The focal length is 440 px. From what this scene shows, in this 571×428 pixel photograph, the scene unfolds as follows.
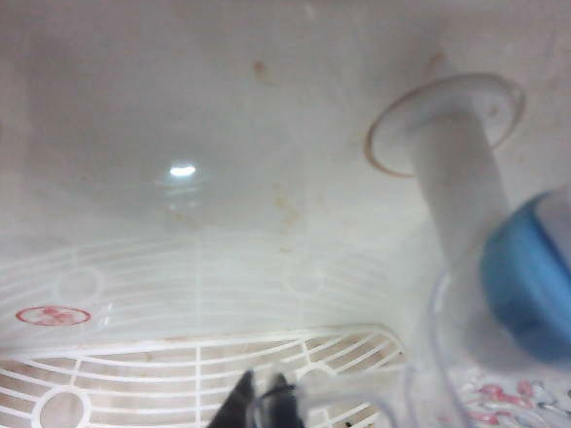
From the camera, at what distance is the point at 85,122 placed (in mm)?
86

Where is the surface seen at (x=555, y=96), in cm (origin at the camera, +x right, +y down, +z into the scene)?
(5.8, -2.5, 9.3)

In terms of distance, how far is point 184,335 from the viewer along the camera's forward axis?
0.222 metres

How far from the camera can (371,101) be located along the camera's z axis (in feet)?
0.293

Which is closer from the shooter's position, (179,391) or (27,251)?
(27,251)

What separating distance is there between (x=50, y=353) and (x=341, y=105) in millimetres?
199

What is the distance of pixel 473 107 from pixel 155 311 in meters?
0.148

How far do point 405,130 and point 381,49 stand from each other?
0.082 feet

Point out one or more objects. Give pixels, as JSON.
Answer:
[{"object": "cold water outlet", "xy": [541, 288]}]

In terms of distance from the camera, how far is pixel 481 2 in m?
0.072

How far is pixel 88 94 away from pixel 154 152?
19 mm

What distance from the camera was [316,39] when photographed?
7.5 centimetres

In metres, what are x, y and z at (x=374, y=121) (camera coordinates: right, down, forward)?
(0.019, -0.020, 0.095)

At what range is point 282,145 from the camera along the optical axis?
0.323 ft

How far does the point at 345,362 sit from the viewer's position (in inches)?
9.62

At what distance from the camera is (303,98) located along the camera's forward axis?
0.086 metres

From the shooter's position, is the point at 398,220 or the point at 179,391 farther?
the point at 179,391

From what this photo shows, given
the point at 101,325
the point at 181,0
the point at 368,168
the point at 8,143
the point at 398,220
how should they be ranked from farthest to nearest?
the point at 101,325 → the point at 398,220 → the point at 368,168 → the point at 8,143 → the point at 181,0
